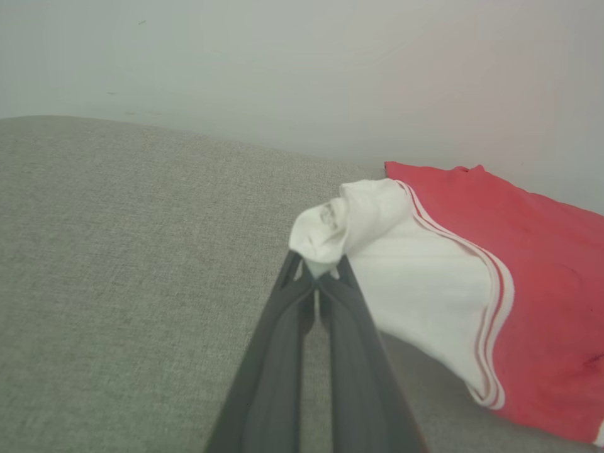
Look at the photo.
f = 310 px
What depth does the camera see the surface at (x=168, y=375) at?
[A] 15.1 centimeters
[B] 30.0 centimeters
[A]
Is the surface at (x=29, y=229) at less than 9 centimeters from the camera?
[A] Yes
[B] No
[B]
Check whether the distance from the camera to the surface at (x=548, y=74) is below 18 centimeters.
[A] Yes
[B] No
[B]
How far is the surface at (x=380, y=85) from me, looking through this camera?
[A] 42.5 centimeters
[B] 23.2 centimeters
[A]
Say which is more distant from the camera: the surface at (x=586, y=117) or the surface at (x=542, y=19).
[A] the surface at (x=542, y=19)
[B] the surface at (x=586, y=117)
[B]
